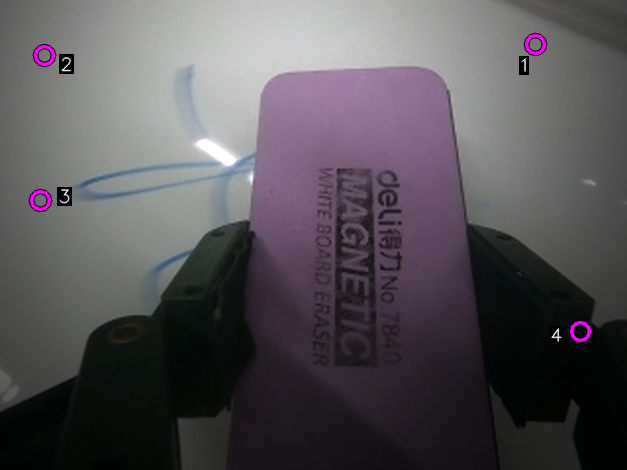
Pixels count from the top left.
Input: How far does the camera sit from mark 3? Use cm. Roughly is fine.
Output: That's 13 cm.
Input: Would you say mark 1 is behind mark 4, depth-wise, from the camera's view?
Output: Yep.
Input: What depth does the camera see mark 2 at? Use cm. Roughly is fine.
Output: Somewhere near 16 cm.
